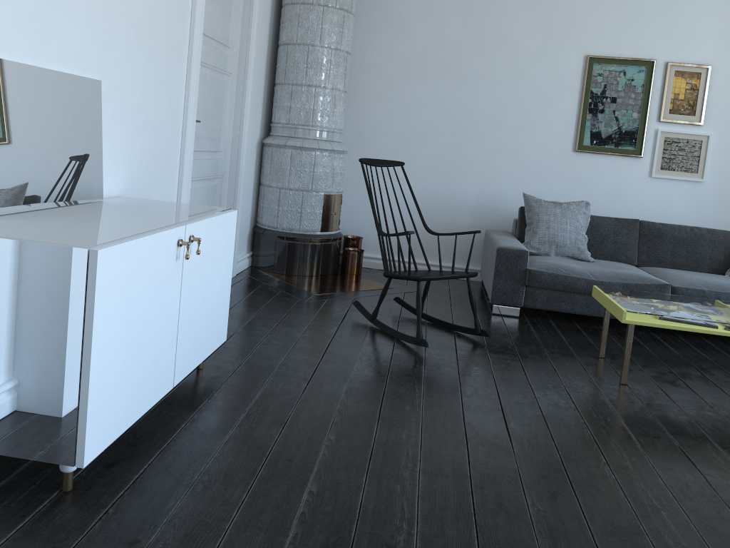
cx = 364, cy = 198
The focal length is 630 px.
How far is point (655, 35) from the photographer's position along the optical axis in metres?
5.23

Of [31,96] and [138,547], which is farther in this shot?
[31,96]

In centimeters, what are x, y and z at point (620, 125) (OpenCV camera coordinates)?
(216, -62, 531)

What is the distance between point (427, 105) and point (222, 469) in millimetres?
3970

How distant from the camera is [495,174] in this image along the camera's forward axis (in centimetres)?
545

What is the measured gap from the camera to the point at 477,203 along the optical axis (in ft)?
18.0

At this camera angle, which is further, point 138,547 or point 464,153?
point 464,153

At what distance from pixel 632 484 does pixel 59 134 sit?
2426mm

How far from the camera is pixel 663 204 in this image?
5.32m

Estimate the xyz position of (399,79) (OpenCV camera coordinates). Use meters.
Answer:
(0.30, -1.04, 5.49)

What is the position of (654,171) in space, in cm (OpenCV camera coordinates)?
(244, -23, 528)

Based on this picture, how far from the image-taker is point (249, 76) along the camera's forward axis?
4.58 metres

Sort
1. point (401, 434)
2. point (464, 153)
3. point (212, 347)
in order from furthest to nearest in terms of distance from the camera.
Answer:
1. point (464, 153)
2. point (212, 347)
3. point (401, 434)

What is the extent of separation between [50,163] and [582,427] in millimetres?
2356

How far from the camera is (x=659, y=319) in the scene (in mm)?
3201

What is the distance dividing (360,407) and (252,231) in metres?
2.82

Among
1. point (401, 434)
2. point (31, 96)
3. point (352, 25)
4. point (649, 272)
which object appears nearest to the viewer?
point (31, 96)

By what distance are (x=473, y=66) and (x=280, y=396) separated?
363cm

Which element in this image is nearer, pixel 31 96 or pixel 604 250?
pixel 31 96

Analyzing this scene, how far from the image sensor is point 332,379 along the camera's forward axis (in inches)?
114

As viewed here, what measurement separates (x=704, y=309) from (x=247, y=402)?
29.3 feet

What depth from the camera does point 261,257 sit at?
5.08m

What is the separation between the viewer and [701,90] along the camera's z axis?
521 centimetres
